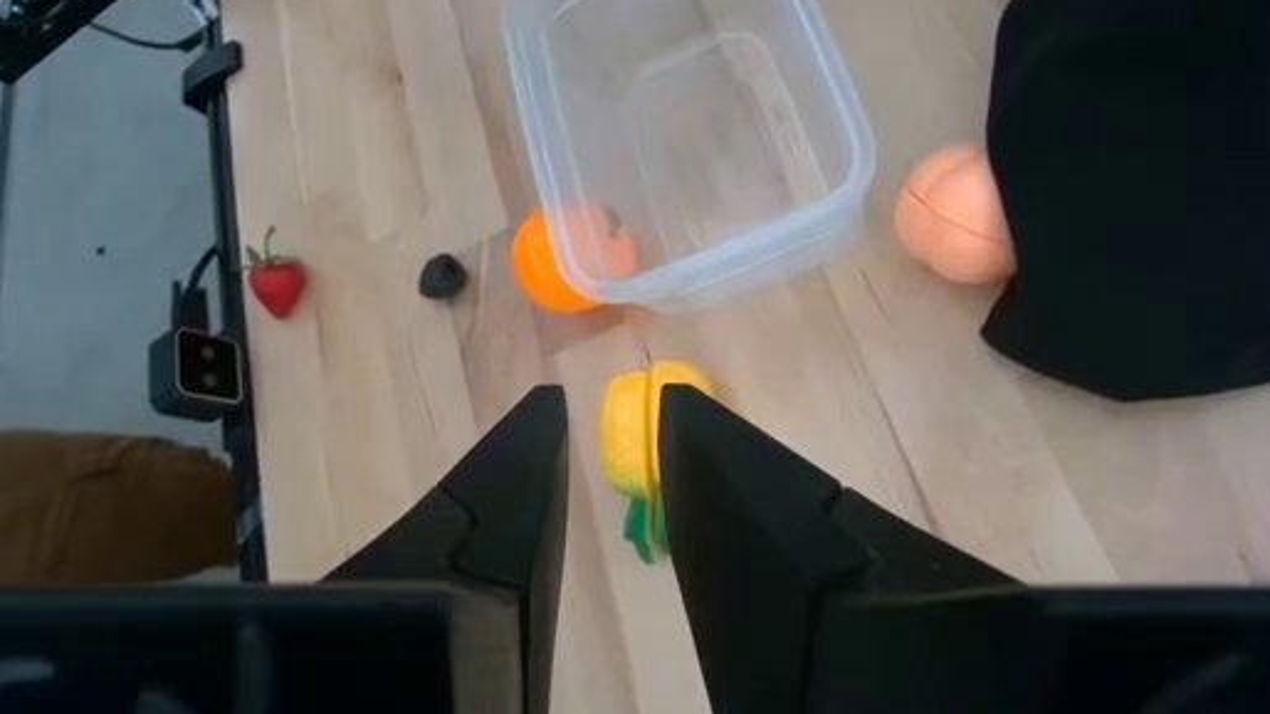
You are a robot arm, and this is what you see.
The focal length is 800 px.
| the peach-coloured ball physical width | 3.8cm |
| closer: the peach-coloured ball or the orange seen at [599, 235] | the peach-coloured ball |
